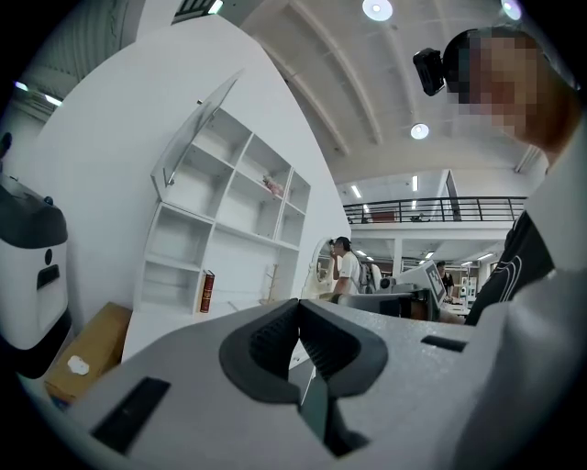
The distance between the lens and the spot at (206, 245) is 0.61 m.
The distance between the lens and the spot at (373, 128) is 3.90 m.
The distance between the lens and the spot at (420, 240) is 3.35 m.
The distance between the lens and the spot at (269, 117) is 1.16 m.
